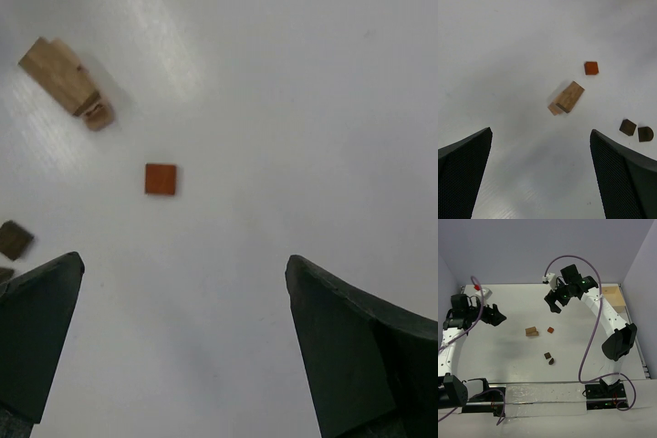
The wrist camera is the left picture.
1. Estimate how much forward motion is left before the fingertips draw even with the tan block seen at (59, 73). Measure in centimetres. Answer in JSON.
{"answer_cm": 19.0}
2. What's the sideways correction so the jaws line up with the tan block seen at (59, 73) (centimetres)? Answer in JSON. Positive means left.
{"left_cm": 10.5}
